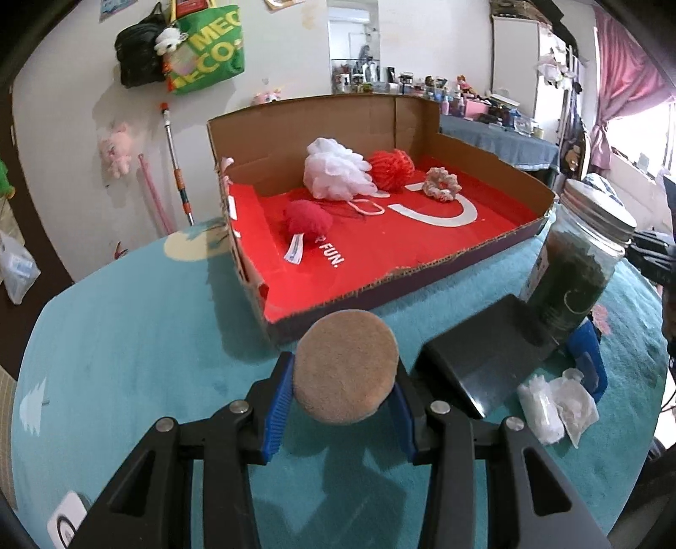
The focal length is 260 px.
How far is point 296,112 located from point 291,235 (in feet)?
0.59

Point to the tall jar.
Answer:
(579, 262)

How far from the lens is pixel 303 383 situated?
10.3cm

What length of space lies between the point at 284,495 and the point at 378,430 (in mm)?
66

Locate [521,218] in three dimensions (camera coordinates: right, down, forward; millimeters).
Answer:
(248, -100, 277)

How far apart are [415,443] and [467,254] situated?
16.7cm

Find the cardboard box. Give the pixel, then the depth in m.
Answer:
[380, 292], 0.173 m

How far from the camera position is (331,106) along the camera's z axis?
0.30m

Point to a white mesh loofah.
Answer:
(338, 169)

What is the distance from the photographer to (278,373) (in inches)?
3.83

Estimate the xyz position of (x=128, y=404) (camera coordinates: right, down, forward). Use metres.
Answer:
(-0.161, 0.087, 0.137)

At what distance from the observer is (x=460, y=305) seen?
0.20m

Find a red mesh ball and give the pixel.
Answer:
(391, 169)

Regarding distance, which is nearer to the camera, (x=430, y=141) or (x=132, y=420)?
(x=132, y=420)

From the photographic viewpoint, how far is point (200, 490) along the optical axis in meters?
0.10

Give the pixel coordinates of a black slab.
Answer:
(486, 359)

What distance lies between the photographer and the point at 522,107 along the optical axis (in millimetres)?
1072

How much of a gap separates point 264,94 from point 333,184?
1004mm

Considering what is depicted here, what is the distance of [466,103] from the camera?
102.3 centimetres

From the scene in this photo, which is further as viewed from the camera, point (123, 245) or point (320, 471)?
point (123, 245)

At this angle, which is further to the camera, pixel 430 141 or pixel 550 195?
pixel 430 141

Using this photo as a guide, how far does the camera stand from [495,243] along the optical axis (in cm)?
19.8

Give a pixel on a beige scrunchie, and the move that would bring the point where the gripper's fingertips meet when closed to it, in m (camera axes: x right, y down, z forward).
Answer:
(442, 182), offset (0.145, -0.187, 0.186)
